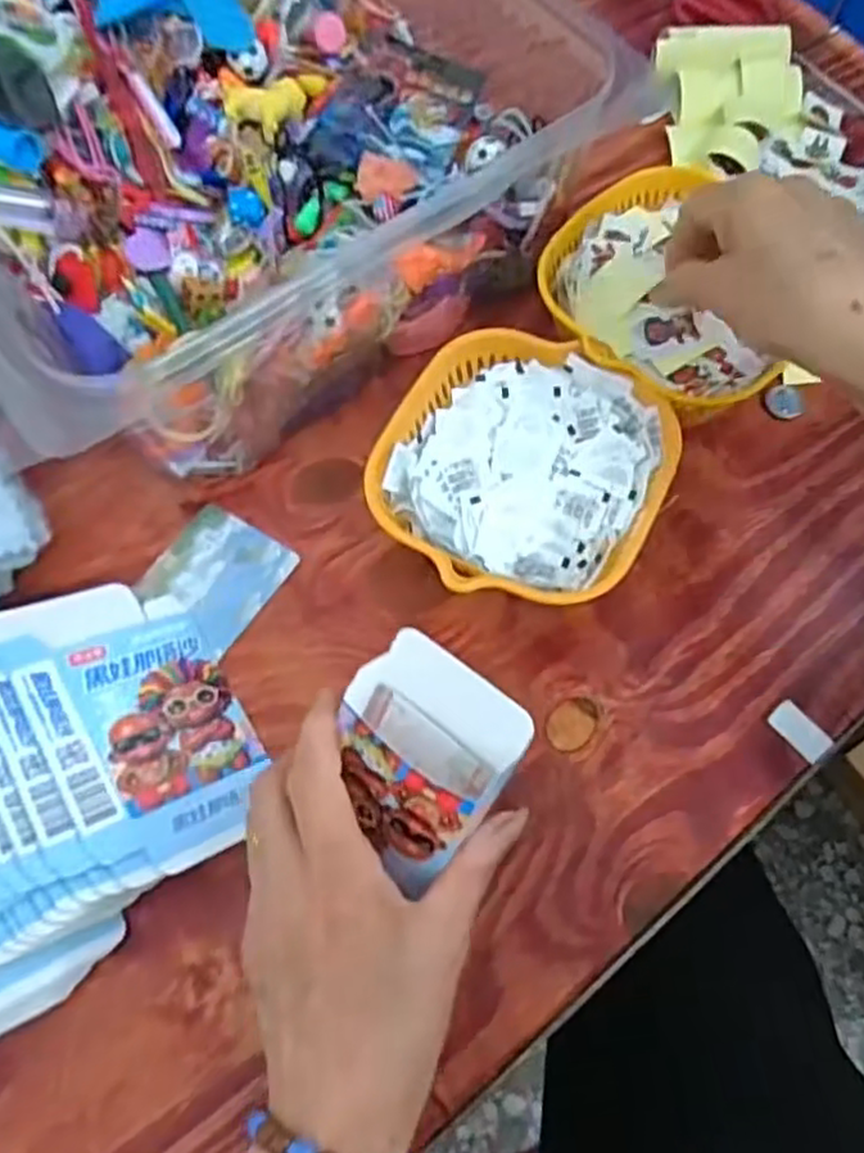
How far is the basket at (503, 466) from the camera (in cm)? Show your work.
Endpoints: (398, 405), (641, 551)
Physical size ~ 14.8 cm
Size in pixels = sqrt((641 - 398)**2 + (551 - 405)**2) = 283 px
Focal length ~ 790 px
Distance from the camera = focal length * physical size / size in pixels = 790 * 14.8 / 283 = 41.3 cm
